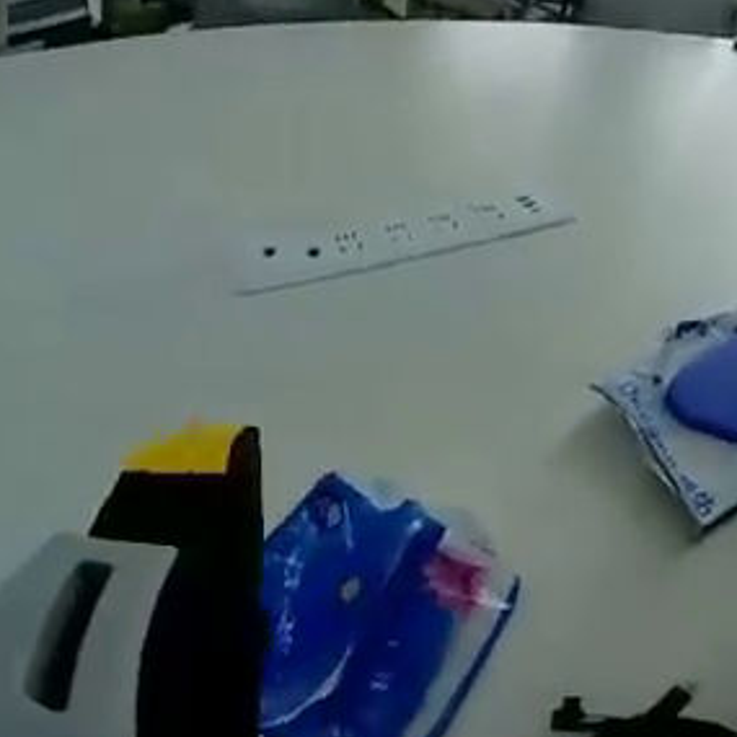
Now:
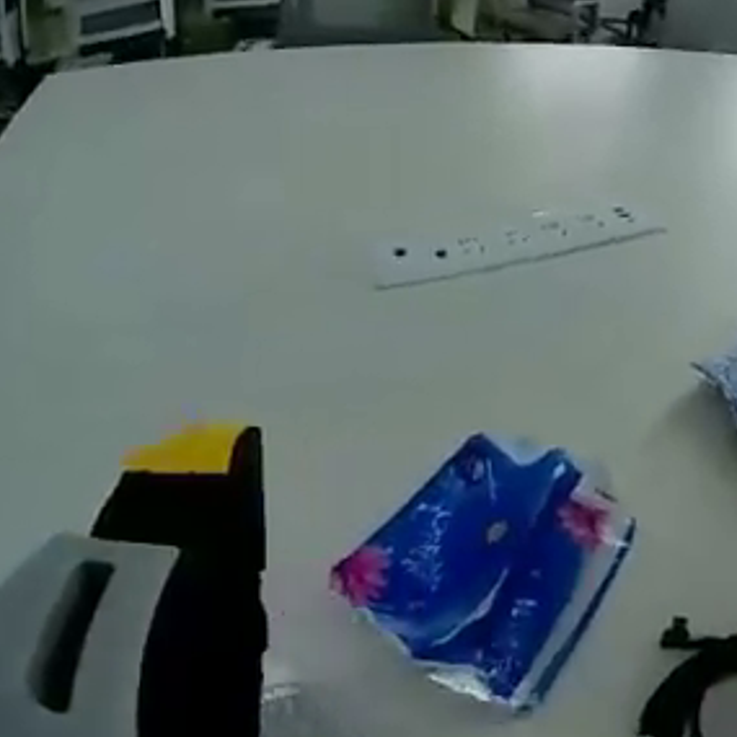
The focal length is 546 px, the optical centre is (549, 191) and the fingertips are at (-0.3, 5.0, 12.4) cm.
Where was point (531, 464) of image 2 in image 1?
[391, 510]
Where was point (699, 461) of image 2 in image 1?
[602, 500]
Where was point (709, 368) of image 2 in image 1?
[612, 390]
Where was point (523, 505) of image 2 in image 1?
[379, 561]
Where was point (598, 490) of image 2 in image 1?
[474, 542]
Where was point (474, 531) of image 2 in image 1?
[328, 587]
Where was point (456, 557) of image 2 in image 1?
[309, 616]
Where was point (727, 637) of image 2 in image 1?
[632, 717]
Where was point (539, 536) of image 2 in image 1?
[397, 599]
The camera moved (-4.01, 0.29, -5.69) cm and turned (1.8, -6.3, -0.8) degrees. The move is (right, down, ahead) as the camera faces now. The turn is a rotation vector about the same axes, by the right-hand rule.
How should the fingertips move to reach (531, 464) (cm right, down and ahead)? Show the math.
Match in image 1: (391, 510)
Lens distortion: too large to triangulate
Depth ~ 25.5 cm
Right of the camera ~ -0.9 cm
Down from the camera ~ 14.0 cm
Offset = (right, down, depth) - fingertips = (-0.9, 14.0, 25.5) - (-0.3, 5.0, 12.4) = (-0.6, 9.0, 13.1) cm
Between the fingers? no
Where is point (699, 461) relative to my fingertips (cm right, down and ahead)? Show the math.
Match in image 1: (602, 500)
Lens distortion: noticeable, but triangulation still works here
Corrected for the turn = (602, 500) rotated by (-1.8, 6.3, 0.8) degrees = (660, 530)
Parallax in y = 530 - 461 = 69 px
Pixels from centre = 530 - 191 = 339 px
Depth = (focal length * move down - pixels from centre * move ahead) / parallax = (546 * 0.29 - 339 * (-5.69)) / 69 = (158.34 - (-1928.91)) / 69 = 2087.25 / 69 = 30.2 cm
Right of the camera ~ 9.4 cm
Down from the camera ~ 16.8 cm
Offset = (right, down, depth) - fingertips = (9.4, 16.8, 30.2) - (-0.3, 5.0, 12.4) = (9.7, 11.8, 17.8) cm
Between the fingers? no
